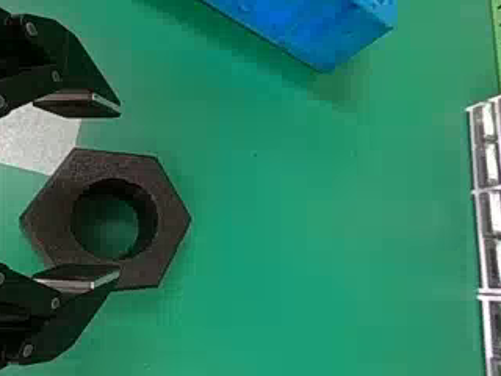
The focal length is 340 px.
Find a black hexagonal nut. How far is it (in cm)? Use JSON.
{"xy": [122, 176], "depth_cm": 20.9}
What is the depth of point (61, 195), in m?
0.187
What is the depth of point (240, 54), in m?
0.346
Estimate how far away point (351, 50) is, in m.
0.360
